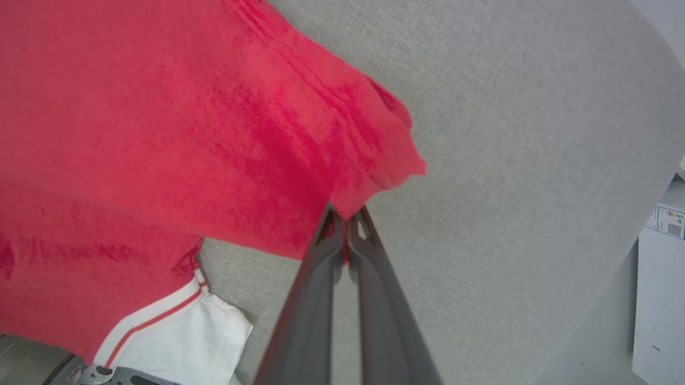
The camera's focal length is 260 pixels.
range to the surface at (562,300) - 9.6 in
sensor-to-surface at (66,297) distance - 7.1 in
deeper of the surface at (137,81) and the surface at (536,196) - The surface at (536,196)
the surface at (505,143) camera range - 7.8 in
